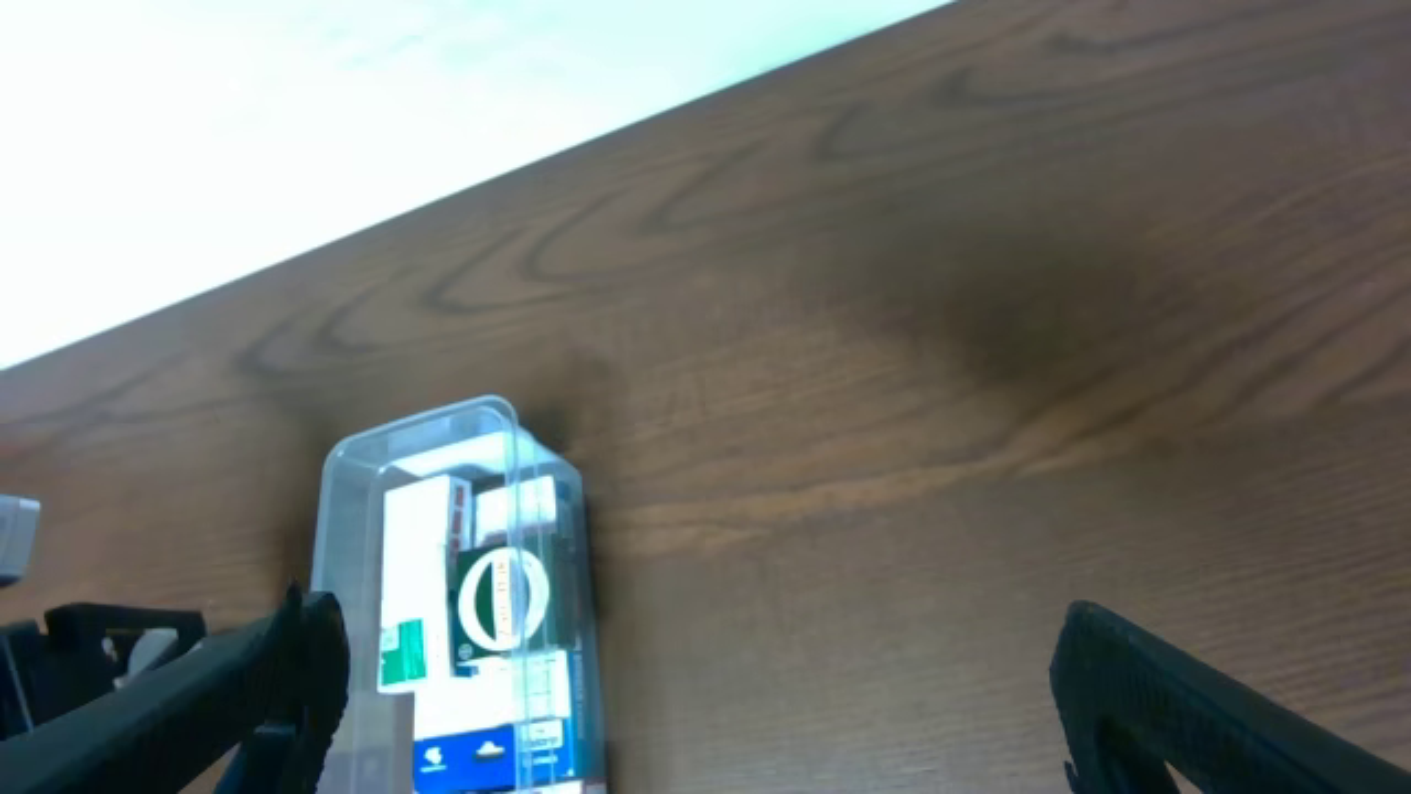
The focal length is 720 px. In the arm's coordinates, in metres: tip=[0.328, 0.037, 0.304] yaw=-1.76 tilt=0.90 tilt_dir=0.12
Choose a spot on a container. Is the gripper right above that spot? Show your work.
Container: pixel (516, 543)
Going straight down, the gripper lands at: (921, 694)
Error right in the image ≈ -0.209 m
Error up in the image ≈ 0.079 m
Image right, in the arm's axes = (cos(yaw), sin(yaw)) = (cos(-1.76), sin(-1.76)) = (-0.188, -0.982)
Image up, in the arm's axes = (-sin(yaw), cos(yaw)) = (0.982, -0.188)
Move = error right · image right + error up · image up = -0.209 · (-0.188, -0.982) + 0.079 · (0.982, -0.188) = (0.117, 0.190) m
Target = tip + move = (0.328, 0.037) + (0.117, 0.190) = (0.445, 0.227) m
Length of the move = √(0.117² + 0.190²) = 0.223 m
Lined up (within 0.02 m)? 0.223 ≥ 0.02, so no
